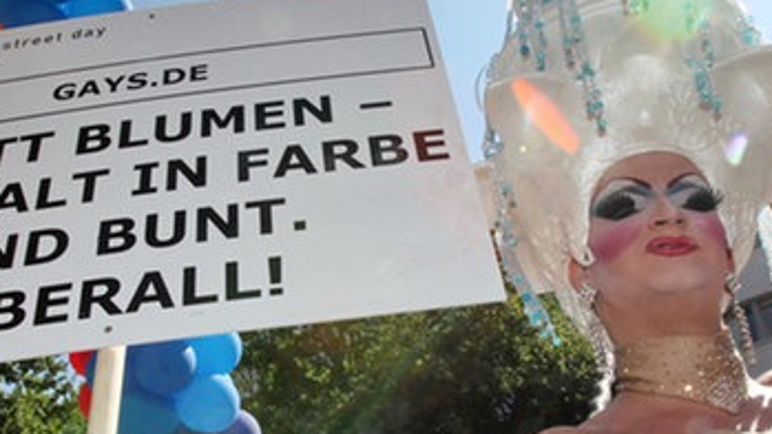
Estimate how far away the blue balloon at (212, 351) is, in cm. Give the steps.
Edges: (189, 344), (242, 344)
Physical size: about 28.4 cm
Size in pixels = 242 - 189 = 53 px
Focal length: about 800 px
Distance = focal length * physical size / size in pixels = 800 * 28.4 / 53 = 428.7 cm
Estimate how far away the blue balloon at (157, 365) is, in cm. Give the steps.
Edges: (126, 369), (195, 369)
Physical size: about 34.0 cm
Size in pixels = 195 - 126 = 69 px
Distance = focal length * physical size / size in pixels = 800 * 34.0 / 69 = 394.2 cm
